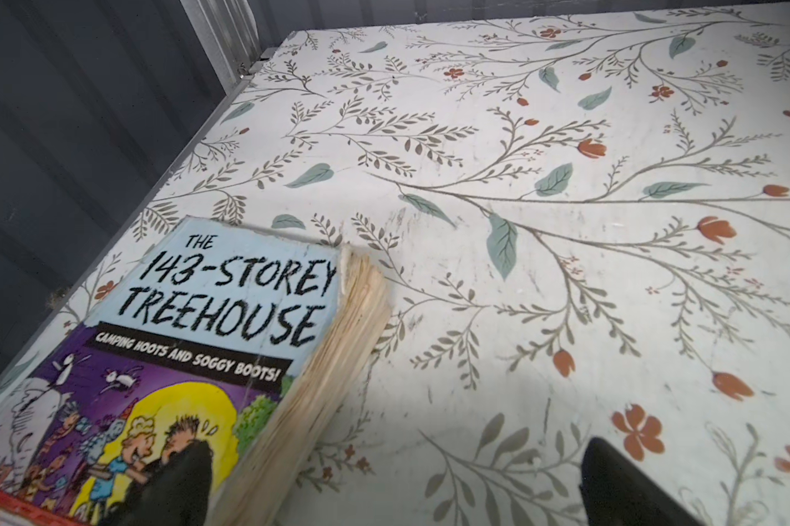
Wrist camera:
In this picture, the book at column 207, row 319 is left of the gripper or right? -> Left, as far as I can tell.
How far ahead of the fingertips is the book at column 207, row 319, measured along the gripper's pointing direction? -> 2.7 inches along the approach axis.
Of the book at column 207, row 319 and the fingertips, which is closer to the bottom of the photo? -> The fingertips are closer to the bottom edge than the book at column 207, row 319.
